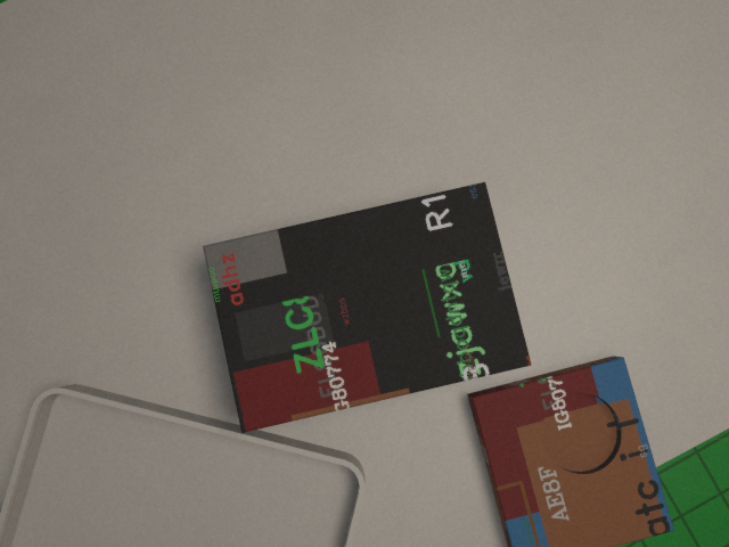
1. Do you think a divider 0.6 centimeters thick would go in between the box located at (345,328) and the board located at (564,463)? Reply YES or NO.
YES
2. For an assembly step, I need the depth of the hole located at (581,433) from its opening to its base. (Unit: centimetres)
0.5 centimeters
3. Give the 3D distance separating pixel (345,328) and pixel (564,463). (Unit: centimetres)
11.8 centimeters
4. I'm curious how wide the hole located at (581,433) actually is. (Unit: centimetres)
3.5 centimeters
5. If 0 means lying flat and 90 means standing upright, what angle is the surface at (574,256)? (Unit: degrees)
0 degrees
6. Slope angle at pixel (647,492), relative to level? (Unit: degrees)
0 degrees
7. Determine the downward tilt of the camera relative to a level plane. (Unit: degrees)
85 degrees
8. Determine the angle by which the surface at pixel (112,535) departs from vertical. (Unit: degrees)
90 degrees
